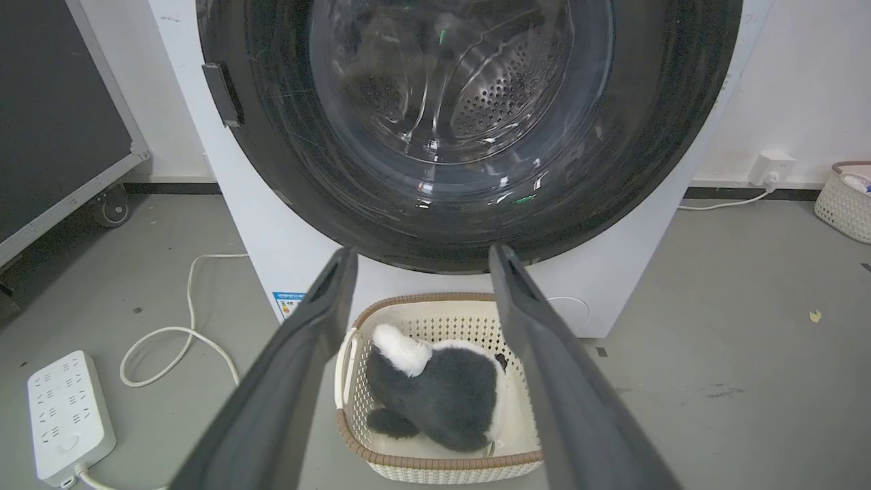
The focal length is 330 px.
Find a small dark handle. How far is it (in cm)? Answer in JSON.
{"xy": [221, 92], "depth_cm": 31.4}
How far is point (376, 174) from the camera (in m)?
0.419
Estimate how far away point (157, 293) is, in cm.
75.2
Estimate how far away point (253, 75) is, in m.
0.326
